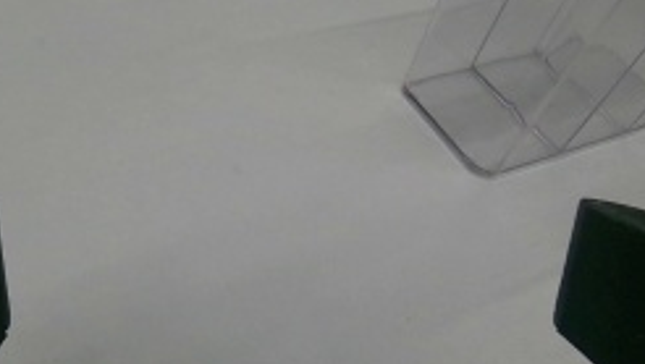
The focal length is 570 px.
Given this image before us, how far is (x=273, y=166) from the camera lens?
0.213 meters

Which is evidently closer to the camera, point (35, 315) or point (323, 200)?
point (35, 315)

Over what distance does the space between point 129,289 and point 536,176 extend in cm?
16.7

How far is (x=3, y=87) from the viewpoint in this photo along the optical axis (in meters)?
0.206

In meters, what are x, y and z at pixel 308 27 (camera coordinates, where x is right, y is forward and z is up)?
(-0.008, 0.275, 0.073)

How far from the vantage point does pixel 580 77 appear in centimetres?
20.9

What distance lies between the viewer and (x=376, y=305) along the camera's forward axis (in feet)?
0.606

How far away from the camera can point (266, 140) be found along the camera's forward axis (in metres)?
0.221

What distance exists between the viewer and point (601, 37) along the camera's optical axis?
19.4 centimetres

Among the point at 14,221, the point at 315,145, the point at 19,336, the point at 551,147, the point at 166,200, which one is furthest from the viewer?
the point at 551,147

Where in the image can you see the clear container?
(578, 43)

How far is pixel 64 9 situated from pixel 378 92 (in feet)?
0.476

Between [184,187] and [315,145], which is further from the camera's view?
[315,145]

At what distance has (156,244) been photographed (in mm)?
178

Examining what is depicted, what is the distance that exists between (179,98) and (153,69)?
0.020 meters

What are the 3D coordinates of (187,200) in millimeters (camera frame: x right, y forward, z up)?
(-47, 193, -6)

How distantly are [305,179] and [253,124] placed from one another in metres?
0.033

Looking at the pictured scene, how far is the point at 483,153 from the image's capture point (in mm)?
236
